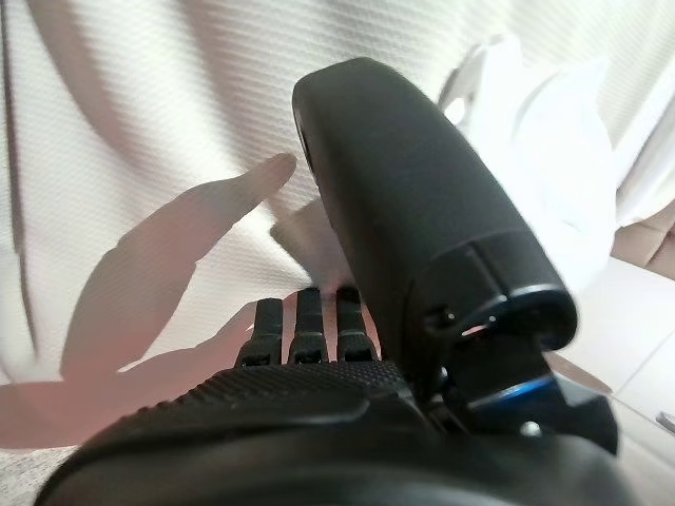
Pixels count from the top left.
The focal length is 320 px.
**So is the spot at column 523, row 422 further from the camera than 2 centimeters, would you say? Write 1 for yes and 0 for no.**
1

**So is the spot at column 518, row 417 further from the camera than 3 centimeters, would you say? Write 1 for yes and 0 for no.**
1

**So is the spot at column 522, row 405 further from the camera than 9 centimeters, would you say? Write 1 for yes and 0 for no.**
0

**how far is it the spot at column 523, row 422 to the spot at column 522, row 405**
0.3 centimeters

